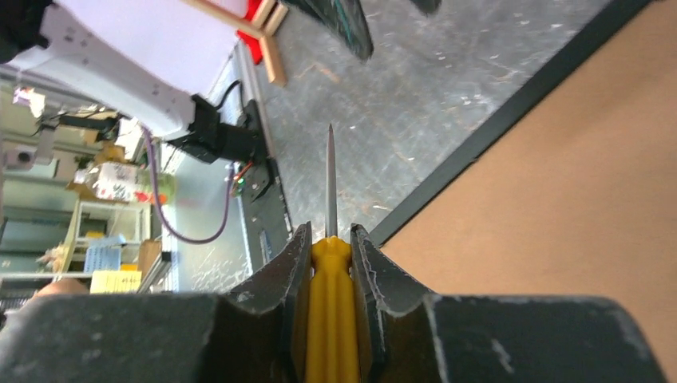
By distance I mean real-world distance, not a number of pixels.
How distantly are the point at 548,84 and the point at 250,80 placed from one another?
565 millimetres

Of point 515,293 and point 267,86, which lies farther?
point 267,86

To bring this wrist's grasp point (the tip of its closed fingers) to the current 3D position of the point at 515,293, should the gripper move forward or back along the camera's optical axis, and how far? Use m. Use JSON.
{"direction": "forward", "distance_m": 0.088}

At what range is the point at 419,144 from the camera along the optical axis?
1.133 ft

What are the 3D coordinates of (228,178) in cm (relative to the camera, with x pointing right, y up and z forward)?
(-21.1, 2.8, 67.3)

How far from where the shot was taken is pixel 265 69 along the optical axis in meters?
0.64

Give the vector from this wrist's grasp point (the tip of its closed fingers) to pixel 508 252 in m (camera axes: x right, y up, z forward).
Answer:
(0.124, -0.026, 0.097)

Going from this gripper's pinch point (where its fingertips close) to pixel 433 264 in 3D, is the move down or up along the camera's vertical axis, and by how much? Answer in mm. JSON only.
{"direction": "down", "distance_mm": 44}

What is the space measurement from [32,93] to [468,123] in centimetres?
87.9

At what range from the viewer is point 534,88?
0.809 ft

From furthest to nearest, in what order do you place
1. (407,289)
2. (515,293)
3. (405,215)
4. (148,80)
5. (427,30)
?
(148,80), (427,30), (405,215), (515,293), (407,289)

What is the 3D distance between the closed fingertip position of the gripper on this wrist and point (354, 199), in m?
0.26

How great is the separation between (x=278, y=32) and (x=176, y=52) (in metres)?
0.28

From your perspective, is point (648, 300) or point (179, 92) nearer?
point (648, 300)

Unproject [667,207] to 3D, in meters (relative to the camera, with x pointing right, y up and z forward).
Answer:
(0.180, -0.008, 0.187)

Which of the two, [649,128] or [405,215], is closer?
[649,128]

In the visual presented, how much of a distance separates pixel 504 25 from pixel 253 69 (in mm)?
508

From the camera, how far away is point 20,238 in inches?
174.12

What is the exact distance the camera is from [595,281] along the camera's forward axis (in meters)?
0.20

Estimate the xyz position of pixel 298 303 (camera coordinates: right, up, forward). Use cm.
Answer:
(-0.8, -2.2, 6.9)

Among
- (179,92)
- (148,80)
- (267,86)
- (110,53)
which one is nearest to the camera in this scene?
(110,53)

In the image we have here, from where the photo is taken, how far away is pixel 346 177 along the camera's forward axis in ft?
1.38

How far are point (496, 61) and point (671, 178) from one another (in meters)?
0.16

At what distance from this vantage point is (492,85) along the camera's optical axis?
0.970ft

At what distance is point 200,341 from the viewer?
3.1 centimetres

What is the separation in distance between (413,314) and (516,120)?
0.842 ft

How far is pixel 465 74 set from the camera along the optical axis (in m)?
0.32
